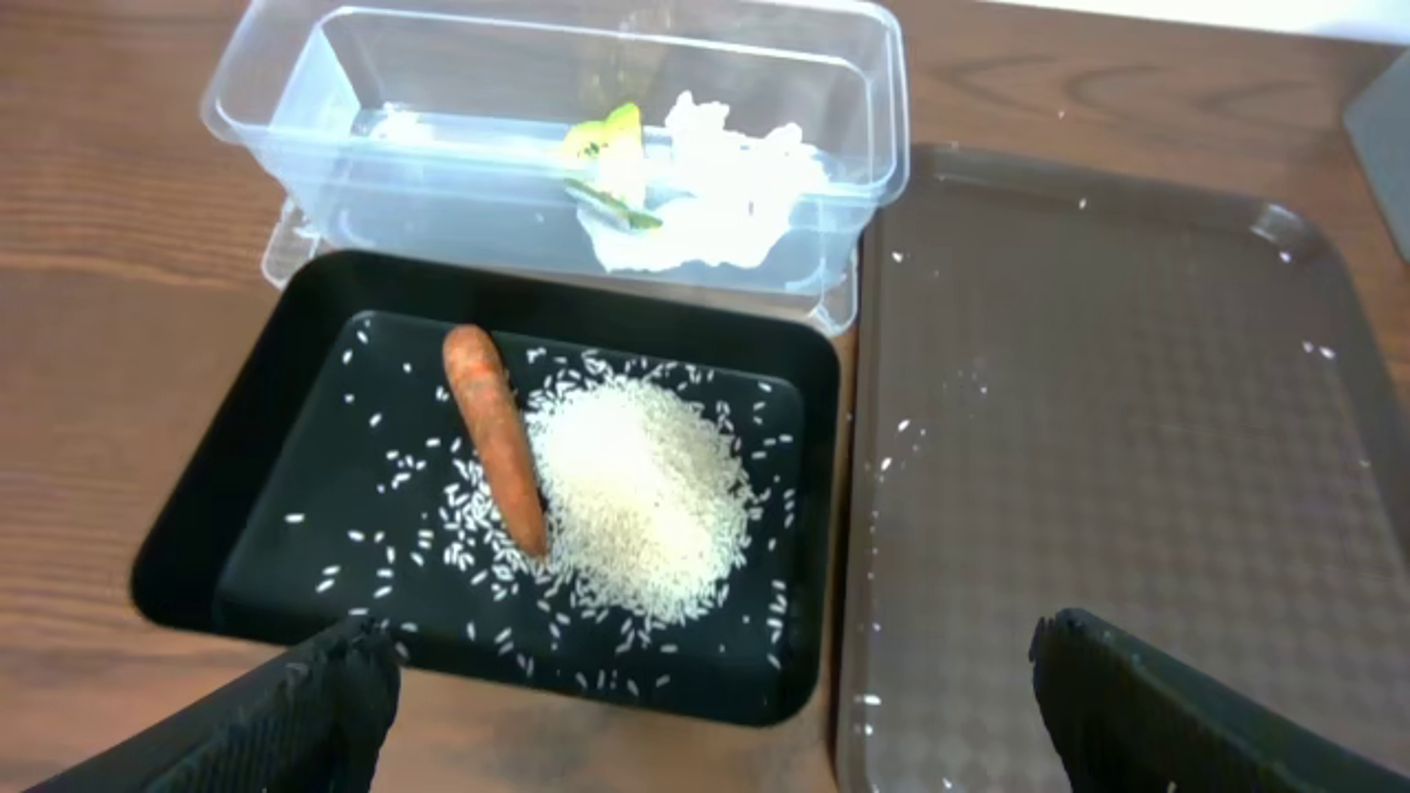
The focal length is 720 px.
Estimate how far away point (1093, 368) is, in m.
0.40
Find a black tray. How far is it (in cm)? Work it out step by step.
Location: (296, 452)
Endpoints: (209, 428), (824, 533)
Size in pixels = √((824 − 209)² + (533 − 428)²) = 624 px
Physical size ≈ 27.4 cm
Depth = focal length × physical size ÷ size in pixels = 720 × 27.4 ÷ 624 = 31.6 cm
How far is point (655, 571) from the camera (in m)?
0.33
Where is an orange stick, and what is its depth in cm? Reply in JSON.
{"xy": [472, 355], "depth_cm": 34.3}
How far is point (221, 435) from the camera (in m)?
0.31
